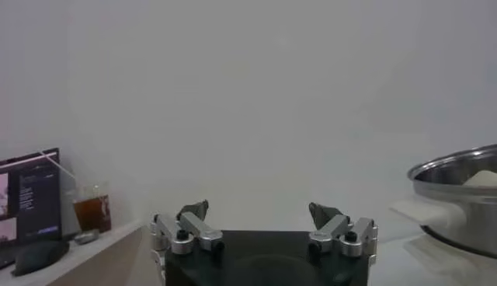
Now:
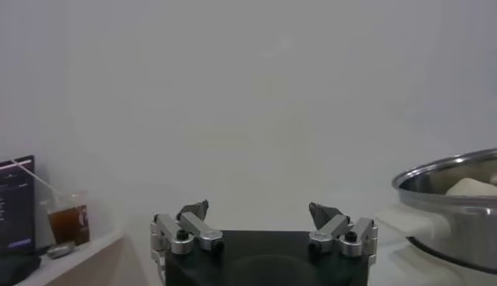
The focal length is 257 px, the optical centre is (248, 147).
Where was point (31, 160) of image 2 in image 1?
[56, 152]
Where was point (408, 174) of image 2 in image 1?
[423, 166]
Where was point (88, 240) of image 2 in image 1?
[110, 228]
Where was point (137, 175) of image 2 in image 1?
[155, 167]
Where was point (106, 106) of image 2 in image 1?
[126, 101]
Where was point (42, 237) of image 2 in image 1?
[68, 224]
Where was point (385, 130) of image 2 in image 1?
[400, 123]
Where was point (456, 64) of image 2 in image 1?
[476, 55]
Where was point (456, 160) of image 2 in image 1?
[473, 153]
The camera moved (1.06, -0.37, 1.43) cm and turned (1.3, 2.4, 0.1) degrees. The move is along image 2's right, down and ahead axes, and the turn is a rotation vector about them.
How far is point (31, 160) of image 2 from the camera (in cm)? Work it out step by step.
Match in image 1: (56, 152)
Lens distortion: small
With the camera's turn undone = (56, 152) rotated by (-1.3, -2.4, -0.1) degrees = (39, 158)
Parallax in x = 39 - 31 = 8 px, too small to triangulate
Depth ≈ 70.1 cm
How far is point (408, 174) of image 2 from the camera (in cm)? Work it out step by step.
Match in image 1: (423, 166)
Lens distortion: small
With the camera's turn undone = (423, 166) rotated by (-1.3, -2.4, -0.1) degrees = (408, 171)
Parallax in y = 171 - 174 = -3 px, too small to triangulate
Depth ≈ 43.1 cm
